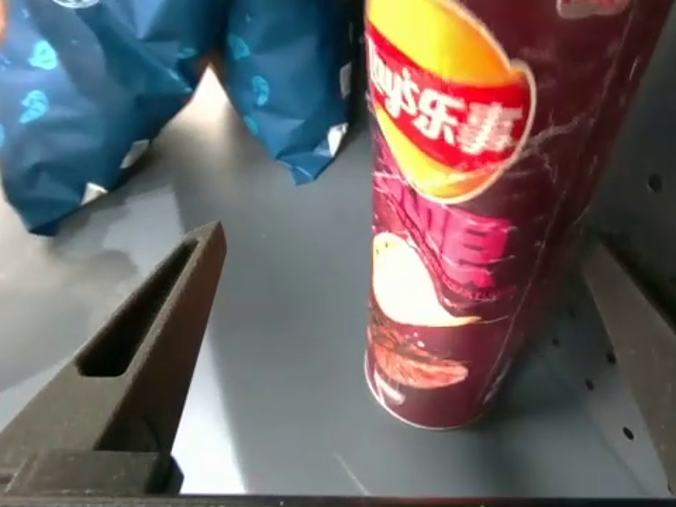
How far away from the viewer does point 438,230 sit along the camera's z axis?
0.403 feet

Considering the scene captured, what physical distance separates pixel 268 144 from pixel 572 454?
270mm

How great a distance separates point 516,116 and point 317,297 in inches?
7.95

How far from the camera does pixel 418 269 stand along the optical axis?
13.8 centimetres

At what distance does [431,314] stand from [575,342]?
0.317 feet

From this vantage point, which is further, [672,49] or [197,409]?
[197,409]

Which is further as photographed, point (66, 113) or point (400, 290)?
point (66, 113)

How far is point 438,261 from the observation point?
0.429 feet

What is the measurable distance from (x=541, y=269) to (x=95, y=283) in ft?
0.86

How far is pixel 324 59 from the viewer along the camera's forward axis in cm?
30.7

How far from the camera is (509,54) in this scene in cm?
8.3

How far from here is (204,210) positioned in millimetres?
325

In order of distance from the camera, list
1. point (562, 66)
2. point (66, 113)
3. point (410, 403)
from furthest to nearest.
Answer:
point (66, 113) > point (410, 403) > point (562, 66)

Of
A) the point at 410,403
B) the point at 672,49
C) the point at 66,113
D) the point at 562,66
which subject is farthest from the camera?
the point at 66,113

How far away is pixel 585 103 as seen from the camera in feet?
0.30

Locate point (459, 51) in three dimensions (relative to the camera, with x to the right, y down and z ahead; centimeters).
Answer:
(2.3, -3.8, 8.6)

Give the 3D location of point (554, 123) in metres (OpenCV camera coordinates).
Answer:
(0.045, -0.027, 0.093)

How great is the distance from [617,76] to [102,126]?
0.938 feet

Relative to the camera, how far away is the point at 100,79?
0.28 metres

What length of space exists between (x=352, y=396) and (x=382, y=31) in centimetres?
18.4

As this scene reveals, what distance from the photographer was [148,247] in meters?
0.30

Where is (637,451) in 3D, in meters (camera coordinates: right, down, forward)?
(0.127, 0.085, 0.187)

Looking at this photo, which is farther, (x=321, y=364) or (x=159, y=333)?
(x=321, y=364)
